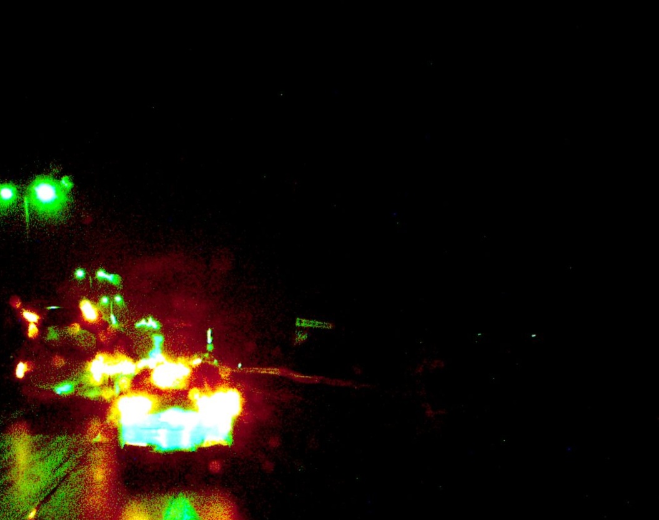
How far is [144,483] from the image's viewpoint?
7098mm

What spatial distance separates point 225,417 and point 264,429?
4.87 m

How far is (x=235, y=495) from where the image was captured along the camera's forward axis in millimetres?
6520

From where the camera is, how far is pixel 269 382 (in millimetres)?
34855

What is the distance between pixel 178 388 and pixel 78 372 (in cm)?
1000

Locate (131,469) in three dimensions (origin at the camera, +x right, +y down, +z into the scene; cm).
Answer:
(-257, 276, 764)

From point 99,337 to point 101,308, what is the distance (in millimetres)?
890

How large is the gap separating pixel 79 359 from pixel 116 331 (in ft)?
24.8

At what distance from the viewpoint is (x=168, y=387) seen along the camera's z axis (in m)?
8.01

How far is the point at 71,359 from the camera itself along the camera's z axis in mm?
16506

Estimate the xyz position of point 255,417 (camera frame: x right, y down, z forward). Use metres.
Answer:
(-1.73, 3.94, 15.35)

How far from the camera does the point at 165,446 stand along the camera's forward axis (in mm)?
7807

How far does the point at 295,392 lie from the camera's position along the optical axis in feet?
81.8

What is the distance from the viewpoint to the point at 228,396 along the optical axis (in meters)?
8.66

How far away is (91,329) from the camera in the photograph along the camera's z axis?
55.4 ft

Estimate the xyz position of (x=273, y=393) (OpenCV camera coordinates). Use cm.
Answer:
(-232, 594, 2782)
